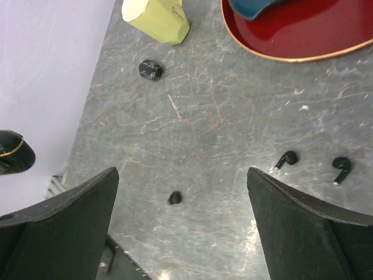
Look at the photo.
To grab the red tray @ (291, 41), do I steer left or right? It's right for the red tray @ (291, 41).
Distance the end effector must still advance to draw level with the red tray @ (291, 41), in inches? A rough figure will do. Something like 9 inches.
